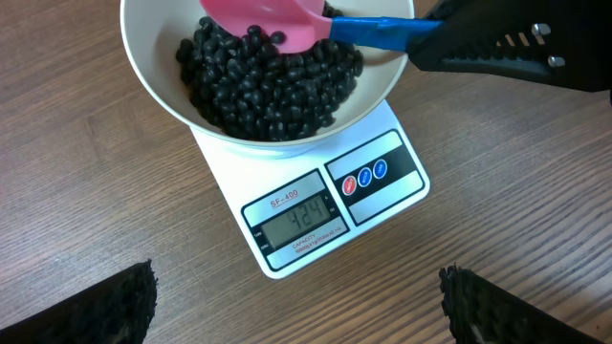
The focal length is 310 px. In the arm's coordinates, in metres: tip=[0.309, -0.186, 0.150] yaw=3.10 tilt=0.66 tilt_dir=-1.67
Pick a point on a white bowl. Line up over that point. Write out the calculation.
White bowl: pixel (158, 20)
Where the gripper would land: (297, 255)
Error right in the picture ≈ -0.095 m
Error up in the picture ≈ 0.152 m
Picture right, in the arm's axes = (cos(yaw), sin(yaw)) = (cos(3.10), sin(3.10)) = (-0.999, 0.042)
Picture up, in the arm's axes = (-sin(yaw), cos(yaw)) = (-0.042, -0.999)
Move = error right · picture right + error up · picture up = -0.095 · (-0.999, 0.042) + 0.152 · (-0.042, -0.999) = (0.089, -0.156) m
New position = tip + move = (0.309, -0.186) + (0.089, -0.156) = (0.398, -0.342) m
Distance to move = √(0.089² + (-0.156)²) = 0.180 m
Lined up before the move (within 0.02 m)? 0.180 ≥ 0.02, so no
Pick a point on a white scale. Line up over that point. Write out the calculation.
White scale: pixel (309, 199)
Where the gripper would land: (297, 255)
Error right in the picture ≈ 0.008 m
Error up in the picture ≈ 0.043 m
Picture right, in the arm's axes = (cos(yaw), sin(yaw)) = (cos(3.10), sin(3.10)) = (-0.999, 0.042)
Picture up, in the arm's axes = (-sin(yaw), cos(yaw)) = (-0.042, -0.999)
Move = error right · picture right + error up · picture up = 0.008 · (-0.999, 0.042) + 0.043 · (-0.042, -0.999) = (-0.010, -0.043) m
New position = tip + move = (0.309, -0.186) + (-0.010, -0.043) = (0.299, -0.229) m
Distance to move = √((-0.010)² + (-0.043)²) = 0.044 m
Lined up before the move (within 0.02 m)? 0.044 ≥ 0.02, so no
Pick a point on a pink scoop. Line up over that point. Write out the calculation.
Pink scoop: pixel (288, 15)
Where the gripper would land: (297, 255)
Error right in the picture ≈ -0.010 m
Error up in the picture ≈ 0.136 m
Picture right, in the arm's axes = (cos(yaw), sin(yaw)) = (cos(3.10), sin(3.10)) = (-0.999, 0.042)
Picture up, in the arm's axes = (-sin(yaw), cos(yaw)) = (-0.042, -0.999)
Move = error right · picture right + error up · picture up = -0.010 · (-0.999, 0.042) + 0.136 · (-0.042, -0.999) = (0.004, -0.136) m
New position = tip + move = (0.309, -0.186) + (0.004, -0.136) = (0.313, -0.322) m
Distance to move = √(0.004² + (-0.136)²) = 0.136 m
Lined up before the move (within 0.02 m)? 0.136 ≥ 0.02, so no
